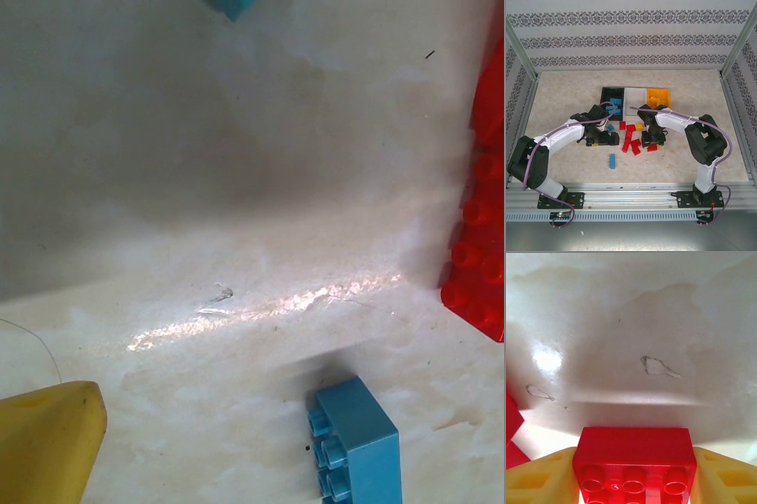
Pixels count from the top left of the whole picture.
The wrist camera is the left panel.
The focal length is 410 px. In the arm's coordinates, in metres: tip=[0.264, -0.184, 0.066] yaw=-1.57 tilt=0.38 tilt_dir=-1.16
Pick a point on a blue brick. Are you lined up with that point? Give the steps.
Blue brick: pixel (358, 439)
Spot straight below the gripper: (257, 310)
Gap right in the image: about 0.027 m
Gap up in the image: about -0.039 m
Image right, in the arm's axes = (cos(yaw), sin(yaw)) = (cos(-1.57), sin(-1.57)) = (0.001, -1.000)
Image up, in the arm's axes = (-sin(yaw), cos(yaw)) = (1.000, 0.001)
Move = gap right * image right + gap up * image up = 0.027 * (0.001, -1.000) + (-0.039) * (1.000, 0.001) = (-0.039, -0.027) m
Target = tip + move = (0.264, -0.184) + (-0.039, -0.027) = (0.225, -0.211) m
Length of the move = sqrt((-0.039)^2 + (-0.027)^2) = 0.047 m
Lined up (within 0.02 m)? 0.047 >= 0.02, so no
